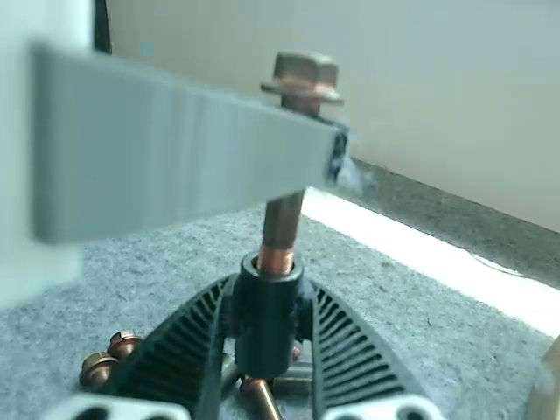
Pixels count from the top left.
In the real scene, the black sleeve at pixel x=267, y=306 and pixel x=396, y=253 are separated by 263 mm, point to point.
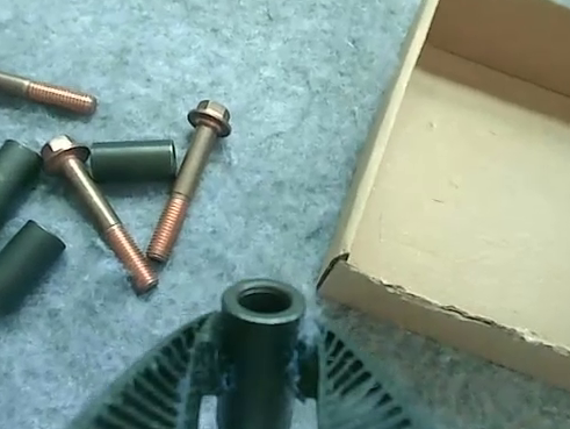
In the real scene, pixel x=385, y=206 and pixel x=446, y=108 are separated by 65 mm, point to point.
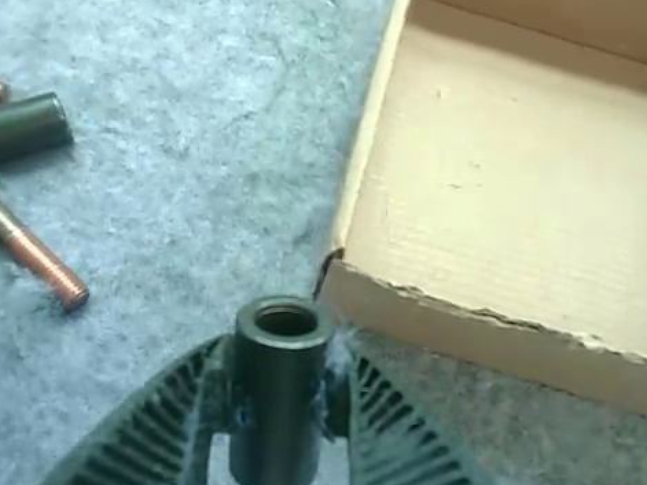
In the real scene, pixel x=83, y=50 and the cardboard box at pixel x=503, y=322 are separated by 181 mm, point to point.
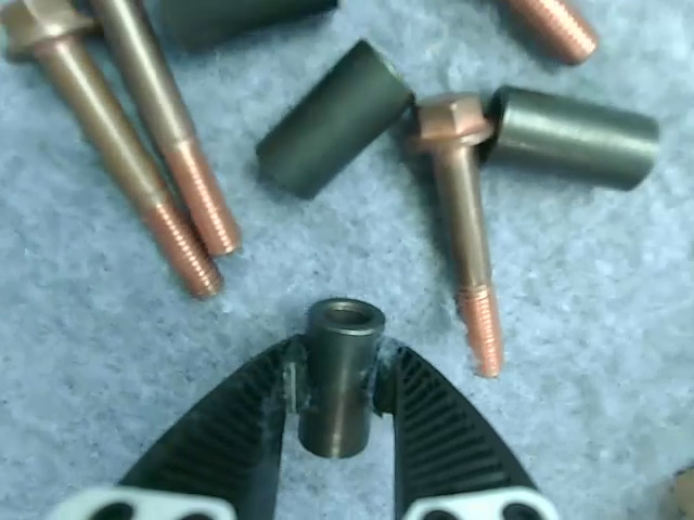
In the real scene, pixel x=282, y=151 and pixel x=415, y=260 are separated by 45 mm, point to point.
